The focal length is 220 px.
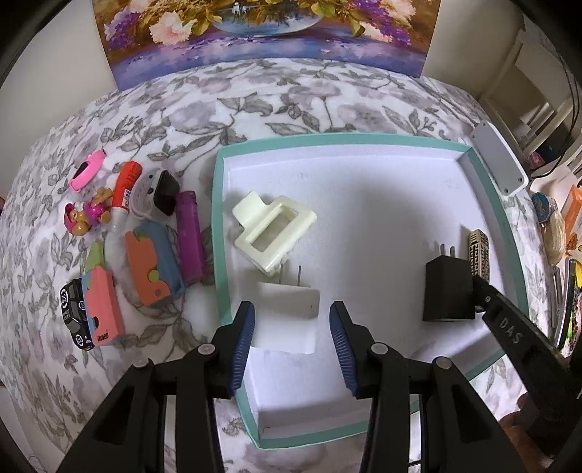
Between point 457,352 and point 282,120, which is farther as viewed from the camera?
point 282,120

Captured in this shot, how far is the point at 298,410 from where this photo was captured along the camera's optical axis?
135mm

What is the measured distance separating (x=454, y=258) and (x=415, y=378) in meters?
0.125

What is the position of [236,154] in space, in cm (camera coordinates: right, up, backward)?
(-4.5, 8.2, -17.4)

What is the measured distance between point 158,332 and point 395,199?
0.777ft

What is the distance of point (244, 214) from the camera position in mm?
148

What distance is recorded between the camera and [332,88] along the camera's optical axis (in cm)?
23.6

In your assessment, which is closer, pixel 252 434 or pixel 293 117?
pixel 252 434

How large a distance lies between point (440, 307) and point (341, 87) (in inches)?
11.29

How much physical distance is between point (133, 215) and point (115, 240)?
0.104 ft

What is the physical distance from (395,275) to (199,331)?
161mm

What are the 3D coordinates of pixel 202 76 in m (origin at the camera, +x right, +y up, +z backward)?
(-0.137, 0.273, -0.251)

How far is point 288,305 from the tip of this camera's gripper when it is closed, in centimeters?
0.2

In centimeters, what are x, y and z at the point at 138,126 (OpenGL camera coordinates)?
(-20.8, 16.9, -21.8)

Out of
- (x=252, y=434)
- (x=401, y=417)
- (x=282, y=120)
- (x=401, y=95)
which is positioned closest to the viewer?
(x=401, y=417)

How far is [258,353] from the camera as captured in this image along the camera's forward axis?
0.485 ft

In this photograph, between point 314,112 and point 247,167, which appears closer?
point 247,167

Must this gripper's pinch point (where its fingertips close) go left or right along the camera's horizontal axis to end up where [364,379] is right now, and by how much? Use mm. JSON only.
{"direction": "right", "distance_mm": 26}

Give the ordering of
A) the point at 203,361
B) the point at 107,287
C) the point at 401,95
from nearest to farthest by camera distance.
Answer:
the point at 203,361, the point at 107,287, the point at 401,95

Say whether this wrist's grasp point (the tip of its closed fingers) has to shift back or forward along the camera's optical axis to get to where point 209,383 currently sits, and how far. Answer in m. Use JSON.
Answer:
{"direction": "back", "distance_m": 0.068}

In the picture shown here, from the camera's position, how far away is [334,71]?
25.5 centimetres

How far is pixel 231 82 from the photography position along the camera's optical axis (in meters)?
0.240

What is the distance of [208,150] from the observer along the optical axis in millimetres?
201

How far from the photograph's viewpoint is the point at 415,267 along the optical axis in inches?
6.61

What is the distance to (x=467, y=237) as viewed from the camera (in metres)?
0.178

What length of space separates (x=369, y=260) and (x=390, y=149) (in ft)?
0.390

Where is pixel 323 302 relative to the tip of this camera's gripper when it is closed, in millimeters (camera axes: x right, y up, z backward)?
(25, -4, -29)
